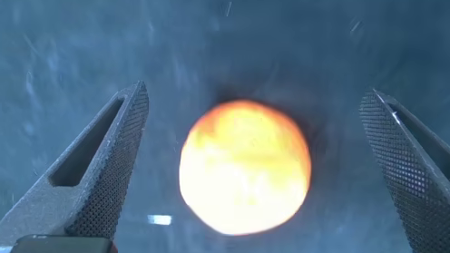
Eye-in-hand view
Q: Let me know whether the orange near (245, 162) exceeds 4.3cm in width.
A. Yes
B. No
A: A.
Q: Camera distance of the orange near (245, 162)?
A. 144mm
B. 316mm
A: A.
